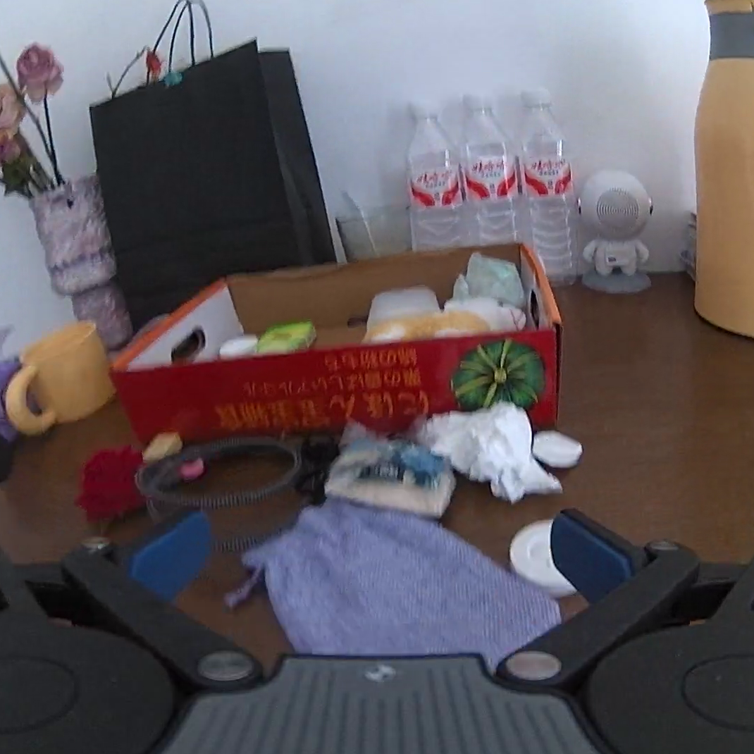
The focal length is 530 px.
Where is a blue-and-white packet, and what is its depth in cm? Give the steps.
Position in the image: (390, 476)
Edges: (333, 461), (454, 487)
Size in the image = √((454 − 333)² + (487 − 461)²) = 124 px
Real size ≈ 6.8 cm
Depth = focal length × real size / size in the image = 530 × 6.8 / 124 = 29.1 cm
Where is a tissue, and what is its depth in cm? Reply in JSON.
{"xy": [485, 445], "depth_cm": 28.0}
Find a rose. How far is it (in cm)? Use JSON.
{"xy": [108, 487], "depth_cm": 31.1}
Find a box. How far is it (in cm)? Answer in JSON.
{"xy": [337, 399], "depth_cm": 35.0}
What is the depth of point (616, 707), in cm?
4.6
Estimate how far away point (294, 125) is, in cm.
54.4
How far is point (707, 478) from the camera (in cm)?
25.9
